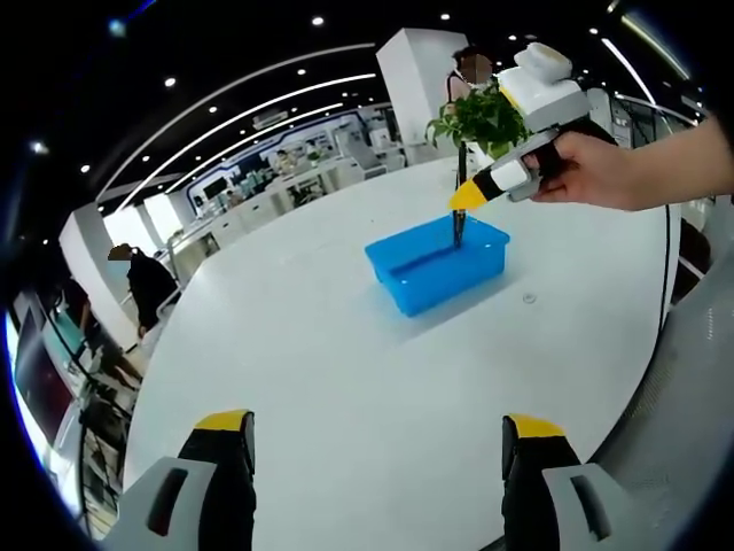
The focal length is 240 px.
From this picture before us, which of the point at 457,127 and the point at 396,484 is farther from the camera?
the point at 457,127

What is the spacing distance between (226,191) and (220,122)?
1574 mm

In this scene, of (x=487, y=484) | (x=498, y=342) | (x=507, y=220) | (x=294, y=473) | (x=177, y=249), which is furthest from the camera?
(x=177, y=249)

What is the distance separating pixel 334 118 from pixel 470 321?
5.624 metres

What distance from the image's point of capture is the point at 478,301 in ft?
0.911

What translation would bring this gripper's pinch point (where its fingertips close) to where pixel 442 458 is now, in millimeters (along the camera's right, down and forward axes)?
(47, 70, 41)

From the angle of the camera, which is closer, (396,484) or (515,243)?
(396,484)

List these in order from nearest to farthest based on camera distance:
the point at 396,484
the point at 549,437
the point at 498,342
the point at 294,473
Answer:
the point at 549,437
the point at 396,484
the point at 294,473
the point at 498,342

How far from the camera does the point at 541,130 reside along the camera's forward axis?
0.124 m

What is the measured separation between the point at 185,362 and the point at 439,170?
102.3cm

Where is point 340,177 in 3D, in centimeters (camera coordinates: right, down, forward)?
(-45.2, -138.0, 252.4)

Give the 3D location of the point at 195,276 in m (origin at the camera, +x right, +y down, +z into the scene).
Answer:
(-0.729, -0.083, 0.754)

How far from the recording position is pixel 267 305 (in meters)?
0.406

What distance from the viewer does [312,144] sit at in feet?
14.268

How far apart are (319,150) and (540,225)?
5.203 metres

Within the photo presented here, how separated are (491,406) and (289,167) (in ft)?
17.549

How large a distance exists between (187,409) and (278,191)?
266.7 centimetres

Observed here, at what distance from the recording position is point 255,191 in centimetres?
427.9

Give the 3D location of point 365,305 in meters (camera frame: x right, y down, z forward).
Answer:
(-0.019, 0.012, 0.331)

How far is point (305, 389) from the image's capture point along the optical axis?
246 mm

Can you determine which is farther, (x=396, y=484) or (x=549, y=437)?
(x=396, y=484)

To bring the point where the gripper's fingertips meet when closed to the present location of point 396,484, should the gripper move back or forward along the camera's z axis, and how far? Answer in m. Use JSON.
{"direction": "forward", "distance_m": 0.033}

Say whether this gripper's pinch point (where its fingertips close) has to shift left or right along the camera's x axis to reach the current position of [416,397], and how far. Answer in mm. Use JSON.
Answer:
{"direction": "right", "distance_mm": 31}

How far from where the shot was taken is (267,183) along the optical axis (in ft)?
14.151

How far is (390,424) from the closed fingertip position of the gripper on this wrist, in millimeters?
96

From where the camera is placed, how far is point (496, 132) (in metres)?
0.505

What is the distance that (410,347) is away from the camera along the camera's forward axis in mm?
256
